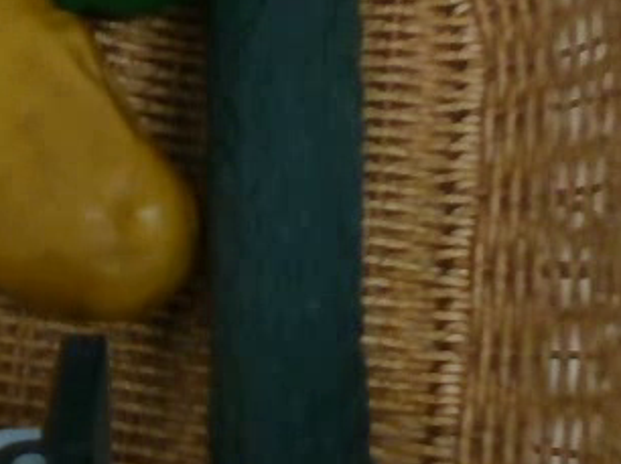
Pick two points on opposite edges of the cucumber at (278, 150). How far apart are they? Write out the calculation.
Physical size: about 3.5 cm
Endpoints: (209, 152), (359, 149)
Size in pixels = sqrt((359 - 209)^2 + (152 - 149)^2) = 150 px
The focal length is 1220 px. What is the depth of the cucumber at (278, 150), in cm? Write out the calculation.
Depth = focal length * physical size / size in pixels = 1220 * 3.5 / 150 = 28.5 cm
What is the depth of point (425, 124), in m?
0.330
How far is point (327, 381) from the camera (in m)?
0.261
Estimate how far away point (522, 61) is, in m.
0.327
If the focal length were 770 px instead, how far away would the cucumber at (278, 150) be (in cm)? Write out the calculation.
Depth = focal length * physical size / size in pixels = 770 * 3.5 / 150 = 18.0 cm
